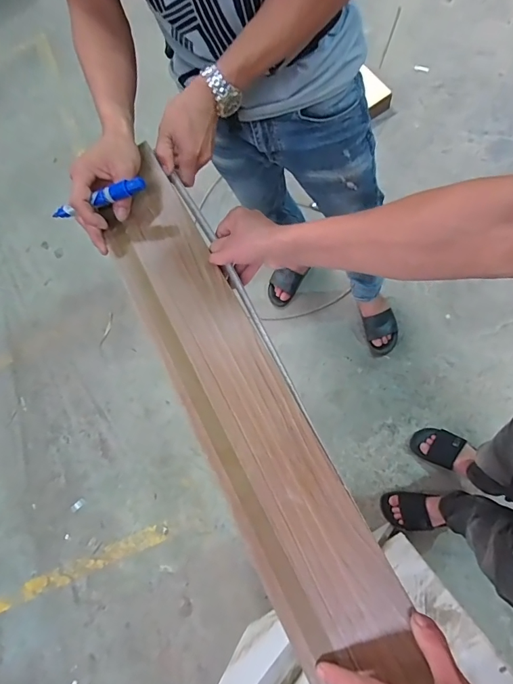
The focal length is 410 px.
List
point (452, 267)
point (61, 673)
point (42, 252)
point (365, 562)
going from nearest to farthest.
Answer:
point (452, 267) → point (365, 562) → point (61, 673) → point (42, 252)

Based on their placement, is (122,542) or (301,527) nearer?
(301,527)

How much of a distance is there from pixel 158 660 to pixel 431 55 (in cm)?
236.9

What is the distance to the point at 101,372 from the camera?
1.550 meters

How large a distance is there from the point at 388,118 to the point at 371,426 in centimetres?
122.2

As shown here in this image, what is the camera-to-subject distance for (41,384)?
156.7 centimetres

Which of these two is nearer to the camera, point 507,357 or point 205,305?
point 205,305

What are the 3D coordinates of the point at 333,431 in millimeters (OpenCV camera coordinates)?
(248, 290, 1338)

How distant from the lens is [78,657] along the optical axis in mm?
1291

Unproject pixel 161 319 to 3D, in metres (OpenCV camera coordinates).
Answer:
(-0.121, -0.029, 0.526)

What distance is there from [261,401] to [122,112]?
440mm

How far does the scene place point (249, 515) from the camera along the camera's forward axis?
1.448ft

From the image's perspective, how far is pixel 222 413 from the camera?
0.477m

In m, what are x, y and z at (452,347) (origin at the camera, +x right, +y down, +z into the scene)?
(0.663, 0.017, 1.401)

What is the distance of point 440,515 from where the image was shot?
1.162 m

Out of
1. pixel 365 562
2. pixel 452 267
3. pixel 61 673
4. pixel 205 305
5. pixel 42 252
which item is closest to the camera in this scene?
pixel 452 267

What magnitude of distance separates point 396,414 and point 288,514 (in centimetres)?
98.6

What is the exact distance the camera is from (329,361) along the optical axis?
140.7cm

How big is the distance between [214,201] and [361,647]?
1546 millimetres

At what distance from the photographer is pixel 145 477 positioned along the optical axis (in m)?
1.418

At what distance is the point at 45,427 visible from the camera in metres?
1.536

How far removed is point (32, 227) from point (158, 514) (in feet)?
4.387

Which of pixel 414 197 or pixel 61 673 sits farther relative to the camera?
pixel 61 673
